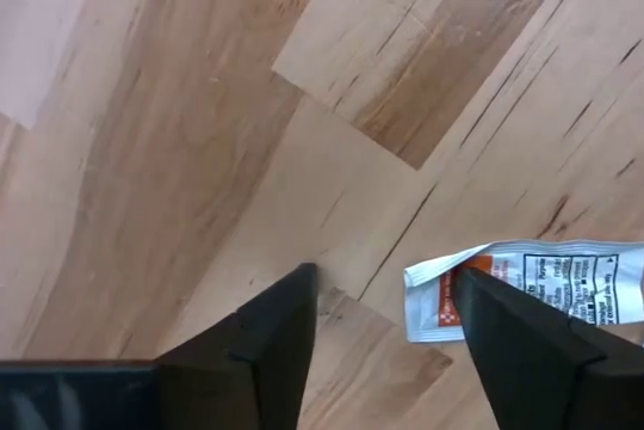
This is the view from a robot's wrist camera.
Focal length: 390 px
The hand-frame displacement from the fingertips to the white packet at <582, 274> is 1.7 inches to the right, 0.5 inches up and 0.6 inches back.
